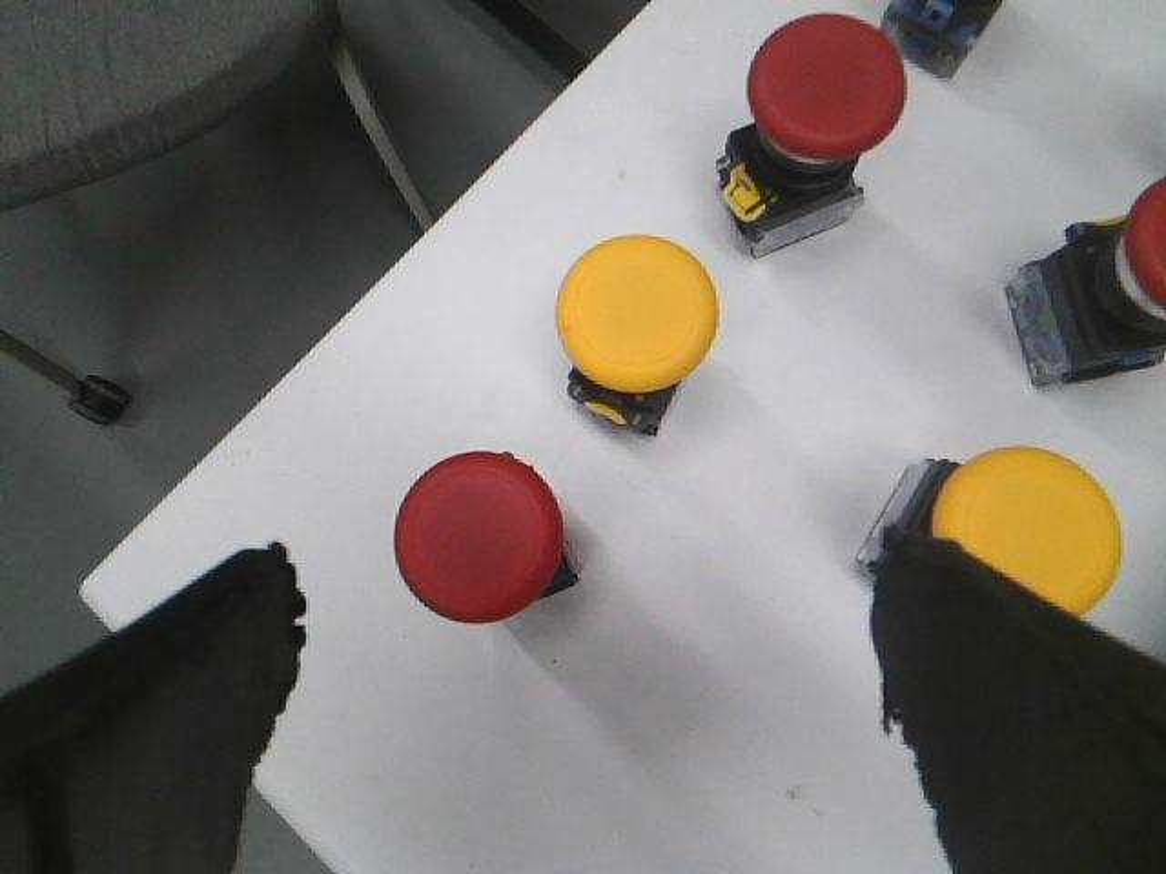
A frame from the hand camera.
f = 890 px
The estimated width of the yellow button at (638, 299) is 3.7 centimeters.
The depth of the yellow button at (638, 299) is 20.7 centimeters.
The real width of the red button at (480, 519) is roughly 3.7 centimeters.
